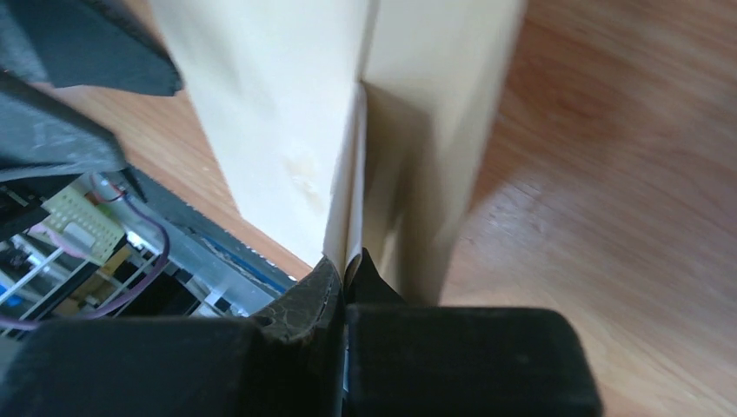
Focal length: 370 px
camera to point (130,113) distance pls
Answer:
9.4 inches
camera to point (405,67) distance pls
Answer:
3.5 inches
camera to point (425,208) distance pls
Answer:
4.8 inches
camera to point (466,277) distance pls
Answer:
5.9 inches
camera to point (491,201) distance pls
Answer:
4.2 inches
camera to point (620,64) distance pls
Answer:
2.5 inches
